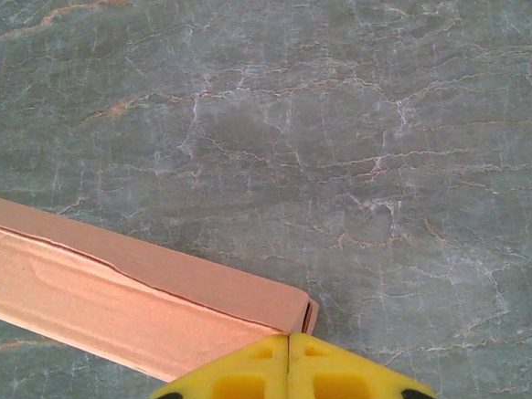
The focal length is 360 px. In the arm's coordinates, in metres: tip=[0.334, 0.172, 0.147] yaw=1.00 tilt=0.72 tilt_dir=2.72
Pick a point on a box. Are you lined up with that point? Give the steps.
Box: at (111, 292)
Going straight down, the gripper lands at: (315, 326)
Gap right in the image ~ -0.063 m
Gap up in the image ~ 0.014 m
Image right, in the arm's axes = (cos(yaw), sin(yaw)) = (cos(1.00), sin(1.00)) = (0.540, 0.841)
Image up, in the arm's axes = (-sin(yaw), cos(yaw)) = (-0.841, 0.540)
Move = gap right * image right + gap up * image up = -0.063 * (0.540, 0.841) + 0.014 * (-0.841, 0.540) = (-0.046, -0.045) m
Goal = tip + move = (0.334, 0.172) + (-0.046, -0.045) = (0.288, 0.127) m
Length of the move = sqrt((-0.046)**2 + (-0.045)**2) = 0.064 m
Lined up (within 0.02 m)? 0.064 >= 0.02, so no
